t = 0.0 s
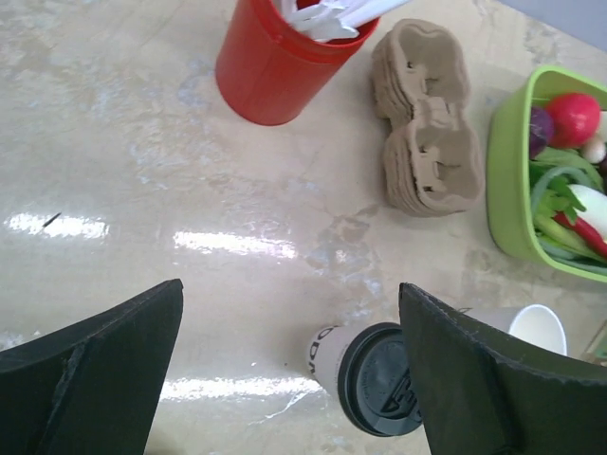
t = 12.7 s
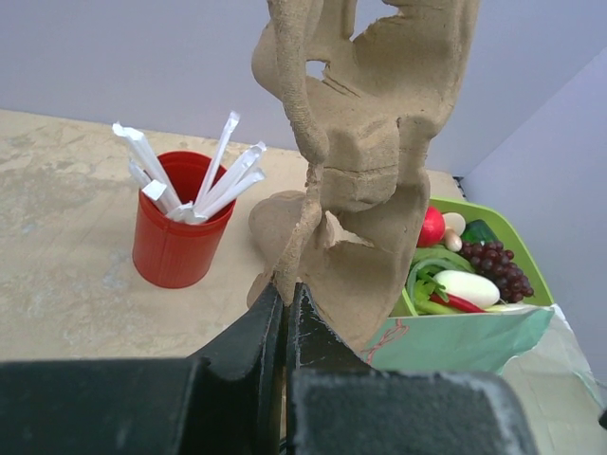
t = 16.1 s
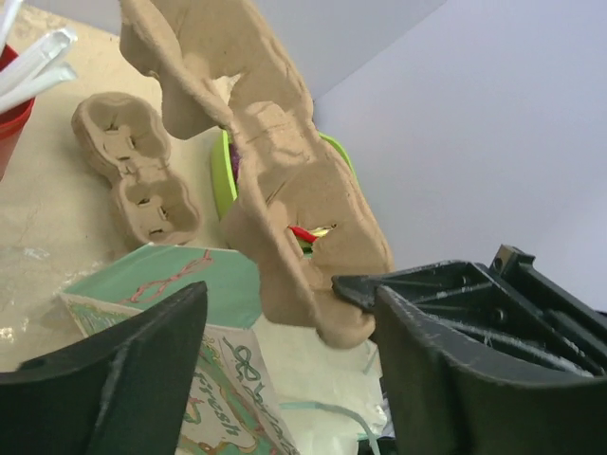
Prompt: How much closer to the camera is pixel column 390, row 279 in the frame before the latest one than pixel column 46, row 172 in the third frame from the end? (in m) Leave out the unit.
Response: 0.119

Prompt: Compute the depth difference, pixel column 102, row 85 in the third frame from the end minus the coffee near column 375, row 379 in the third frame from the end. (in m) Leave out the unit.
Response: 0.054

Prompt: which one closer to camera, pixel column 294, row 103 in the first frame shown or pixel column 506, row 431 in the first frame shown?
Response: pixel column 506, row 431 in the first frame shown

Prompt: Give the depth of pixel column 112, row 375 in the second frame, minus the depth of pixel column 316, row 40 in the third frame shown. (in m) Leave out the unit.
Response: -0.735

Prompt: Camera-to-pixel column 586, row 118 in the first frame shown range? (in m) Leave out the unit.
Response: 0.502

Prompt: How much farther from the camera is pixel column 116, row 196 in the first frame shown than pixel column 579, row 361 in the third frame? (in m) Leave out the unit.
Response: 0.195

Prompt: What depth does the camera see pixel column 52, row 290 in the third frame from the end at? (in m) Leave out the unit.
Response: 0.309

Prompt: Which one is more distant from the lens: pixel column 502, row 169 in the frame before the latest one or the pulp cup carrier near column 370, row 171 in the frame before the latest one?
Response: pixel column 502, row 169 in the frame before the latest one

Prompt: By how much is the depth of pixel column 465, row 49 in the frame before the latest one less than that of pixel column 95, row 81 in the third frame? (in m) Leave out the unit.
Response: 0.396

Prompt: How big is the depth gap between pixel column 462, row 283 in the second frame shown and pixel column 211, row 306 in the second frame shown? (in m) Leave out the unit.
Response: 0.104

